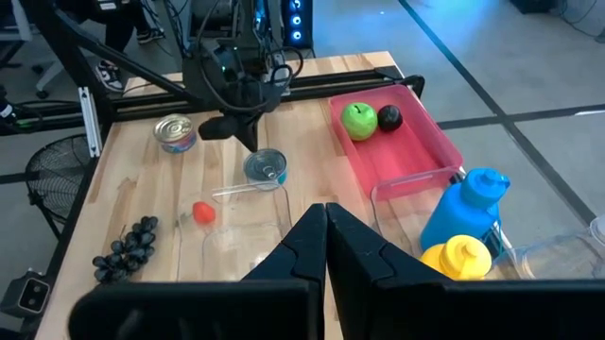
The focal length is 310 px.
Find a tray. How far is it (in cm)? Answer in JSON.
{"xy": [408, 151], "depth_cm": 66.6}
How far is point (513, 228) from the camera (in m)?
1.496
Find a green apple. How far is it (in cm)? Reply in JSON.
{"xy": [360, 118], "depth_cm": 64.0}
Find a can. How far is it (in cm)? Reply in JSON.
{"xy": [173, 130], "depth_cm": 66.2}
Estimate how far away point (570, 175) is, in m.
1.694
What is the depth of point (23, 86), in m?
2.279
